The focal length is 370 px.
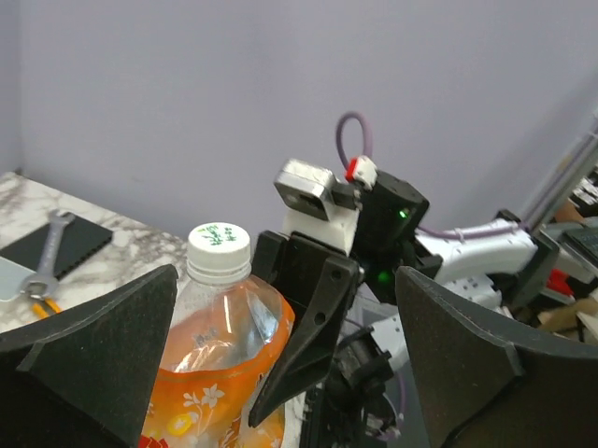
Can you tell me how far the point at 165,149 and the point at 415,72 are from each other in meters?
0.512

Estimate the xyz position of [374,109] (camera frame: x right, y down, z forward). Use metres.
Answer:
(0.133, -0.220, 0.676)

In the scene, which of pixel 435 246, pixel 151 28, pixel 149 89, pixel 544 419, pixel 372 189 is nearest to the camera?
pixel 544 419

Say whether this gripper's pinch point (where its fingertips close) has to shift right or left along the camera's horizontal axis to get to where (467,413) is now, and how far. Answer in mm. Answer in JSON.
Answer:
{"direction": "right", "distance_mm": 46}

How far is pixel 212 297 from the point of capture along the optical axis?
21.4 centimetres

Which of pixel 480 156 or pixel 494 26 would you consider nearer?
pixel 494 26

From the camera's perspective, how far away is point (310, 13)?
612 mm

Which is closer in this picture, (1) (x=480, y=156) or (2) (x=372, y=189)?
(2) (x=372, y=189)

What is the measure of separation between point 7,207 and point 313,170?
727 millimetres

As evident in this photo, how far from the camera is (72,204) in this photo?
2.533 feet

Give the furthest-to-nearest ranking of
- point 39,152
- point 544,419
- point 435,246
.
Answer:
point 39,152, point 435,246, point 544,419

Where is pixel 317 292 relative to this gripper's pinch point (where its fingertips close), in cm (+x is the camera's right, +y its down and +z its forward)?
(1.7, 2.6, 10.6)

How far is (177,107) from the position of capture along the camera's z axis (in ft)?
2.361

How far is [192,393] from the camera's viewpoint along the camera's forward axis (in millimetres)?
196

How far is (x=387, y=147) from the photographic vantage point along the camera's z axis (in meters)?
0.707

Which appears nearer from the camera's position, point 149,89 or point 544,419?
point 544,419

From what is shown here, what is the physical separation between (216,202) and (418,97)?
18.21 inches

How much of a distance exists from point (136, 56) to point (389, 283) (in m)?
0.631

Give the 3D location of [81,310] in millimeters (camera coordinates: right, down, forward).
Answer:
(-59, 22, 98)

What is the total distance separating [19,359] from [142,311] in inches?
1.99

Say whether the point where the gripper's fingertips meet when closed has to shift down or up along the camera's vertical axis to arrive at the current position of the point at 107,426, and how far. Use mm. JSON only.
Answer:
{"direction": "down", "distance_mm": 34}

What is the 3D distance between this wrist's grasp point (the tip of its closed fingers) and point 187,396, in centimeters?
10.1

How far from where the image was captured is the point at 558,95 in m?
0.625

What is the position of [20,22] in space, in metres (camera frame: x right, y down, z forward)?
(-0.524, -0.382, 0.675)

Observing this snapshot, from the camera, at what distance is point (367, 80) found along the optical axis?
65.3cm

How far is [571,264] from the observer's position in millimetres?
602

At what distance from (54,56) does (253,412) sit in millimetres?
789
